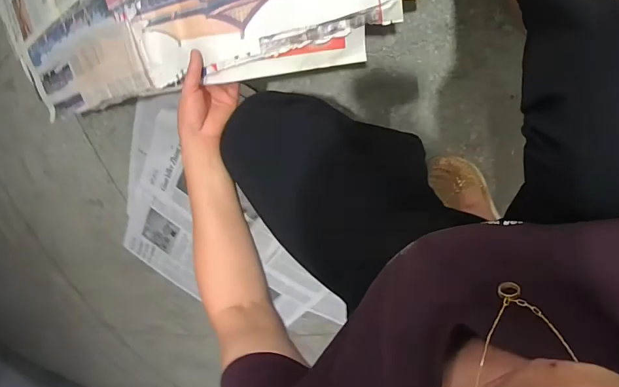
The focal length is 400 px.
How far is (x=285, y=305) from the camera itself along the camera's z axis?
3.676 ft

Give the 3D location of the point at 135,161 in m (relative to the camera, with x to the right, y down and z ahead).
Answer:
(-0.438, -0.065, 0.933)

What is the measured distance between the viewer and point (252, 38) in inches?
18.41

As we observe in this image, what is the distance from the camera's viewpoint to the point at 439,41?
22.40 inches

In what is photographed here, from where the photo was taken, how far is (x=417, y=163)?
579mm

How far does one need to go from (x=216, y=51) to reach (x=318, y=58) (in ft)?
0.436

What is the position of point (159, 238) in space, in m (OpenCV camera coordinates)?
(-0.433, 0.133, 1.091)

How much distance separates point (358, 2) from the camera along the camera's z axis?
43.4cm

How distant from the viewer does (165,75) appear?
1.743 ft

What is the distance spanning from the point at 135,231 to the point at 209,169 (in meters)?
0.761

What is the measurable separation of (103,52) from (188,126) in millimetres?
261

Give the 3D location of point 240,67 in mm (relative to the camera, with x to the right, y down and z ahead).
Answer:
(-92, -153, 485)

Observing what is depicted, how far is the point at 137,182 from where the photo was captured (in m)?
0.981

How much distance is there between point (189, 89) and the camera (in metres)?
0.484

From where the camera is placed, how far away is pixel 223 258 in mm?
458

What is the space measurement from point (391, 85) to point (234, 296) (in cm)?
41.6
